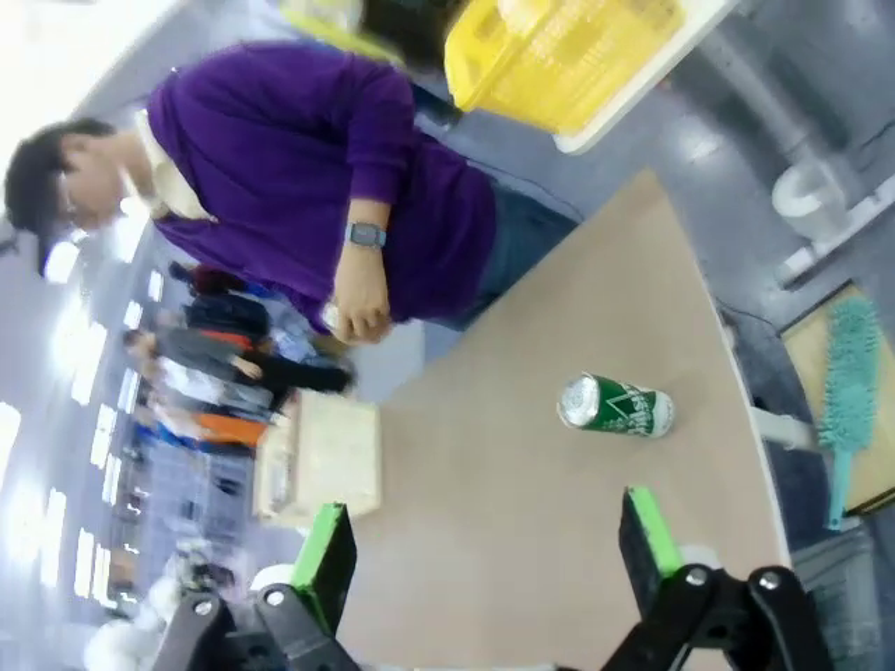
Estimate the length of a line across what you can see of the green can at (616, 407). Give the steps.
True span ≈ 4.8 cm
Endpoints: (611, 433), (622, 382)
Span in the image = √((622 - 611)² + (433 - 382)²) = 52 px
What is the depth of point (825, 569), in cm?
58.1
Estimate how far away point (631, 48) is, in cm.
57.4
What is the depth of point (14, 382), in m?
2.60
